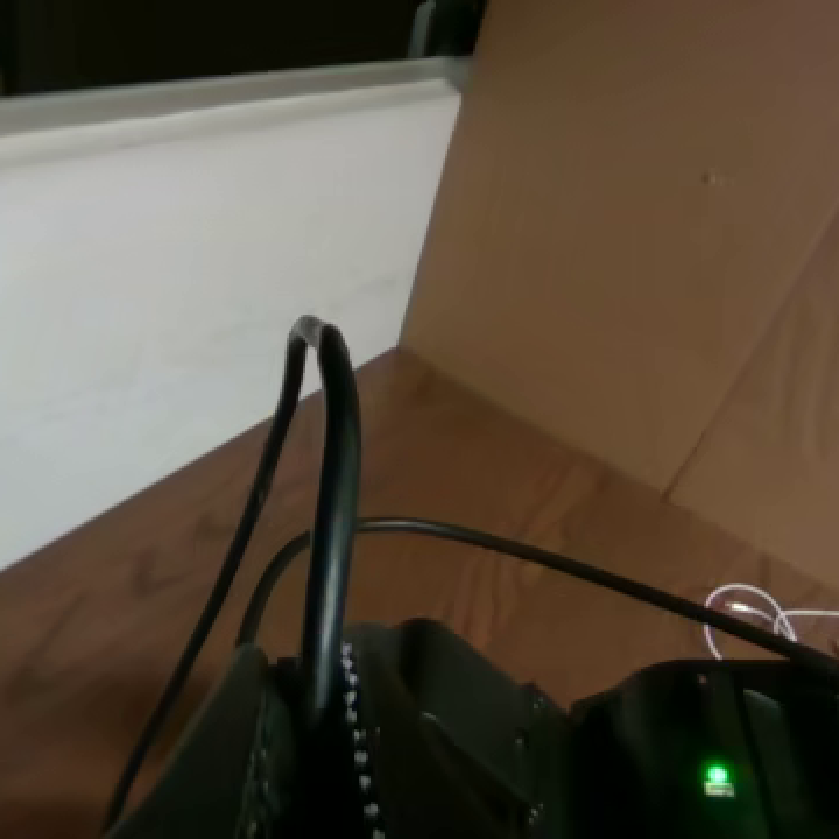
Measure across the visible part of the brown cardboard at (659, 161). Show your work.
True size ≈ 40.8 cm
Edges: (478, 53), (808, 251)
Size in the image = √((808 - 478)² + (251 - 53)²) = 385 px
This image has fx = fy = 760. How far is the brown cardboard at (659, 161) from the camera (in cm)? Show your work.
Distance = focal length × true size / size in the image = 760 × 40.8 / 385 = 80.5 cm
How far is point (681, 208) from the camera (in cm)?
79.0
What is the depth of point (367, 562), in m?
0.752
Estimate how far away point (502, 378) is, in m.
1.012
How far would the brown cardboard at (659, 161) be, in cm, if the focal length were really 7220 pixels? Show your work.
Distance = focal length × true size / size in the image = 7220 × 40.8 / 385 = 765.1 cm
